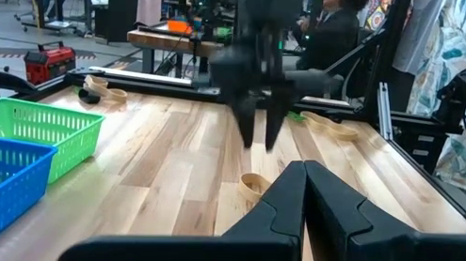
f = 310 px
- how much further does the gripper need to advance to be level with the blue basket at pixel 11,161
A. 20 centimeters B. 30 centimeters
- A
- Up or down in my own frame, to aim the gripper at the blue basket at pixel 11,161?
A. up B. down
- B
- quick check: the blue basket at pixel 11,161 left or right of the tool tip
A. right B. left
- B
